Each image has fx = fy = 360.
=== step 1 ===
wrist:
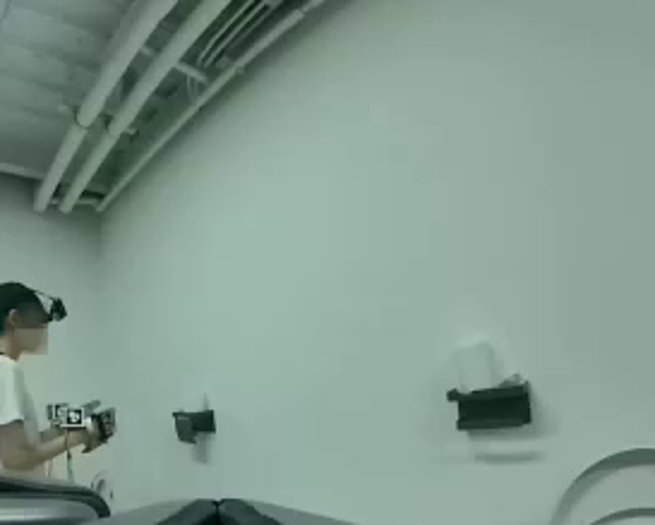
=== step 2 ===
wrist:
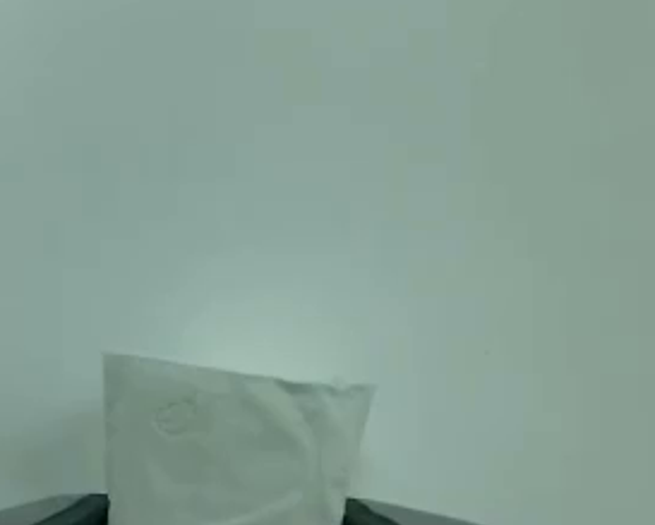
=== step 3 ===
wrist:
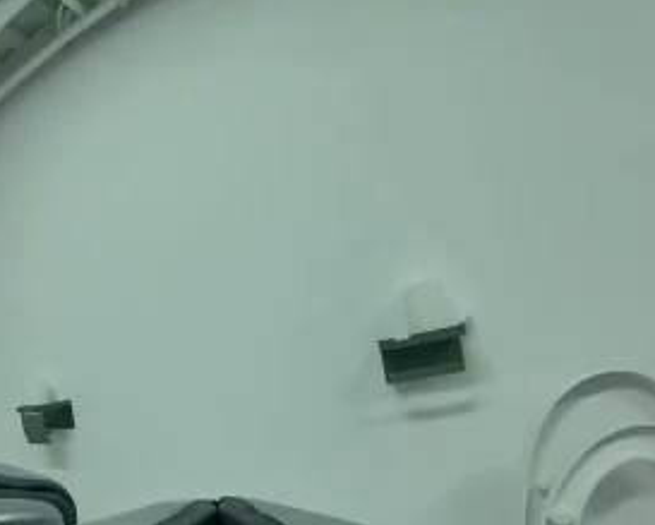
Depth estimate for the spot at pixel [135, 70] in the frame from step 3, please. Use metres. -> 1.13 meters
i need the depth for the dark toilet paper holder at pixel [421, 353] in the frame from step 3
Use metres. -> 0.80 meters
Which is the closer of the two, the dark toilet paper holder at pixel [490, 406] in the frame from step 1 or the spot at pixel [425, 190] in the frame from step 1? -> the dark toilet paper holder at pixel [490, 406] in the frame from step 1
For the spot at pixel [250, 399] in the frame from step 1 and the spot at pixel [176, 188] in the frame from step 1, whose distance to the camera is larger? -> the spot at pixel [176, 188] in the frame from step 1
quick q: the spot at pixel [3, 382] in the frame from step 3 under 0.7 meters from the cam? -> no
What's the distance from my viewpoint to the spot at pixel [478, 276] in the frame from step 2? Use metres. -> 0.18 meters
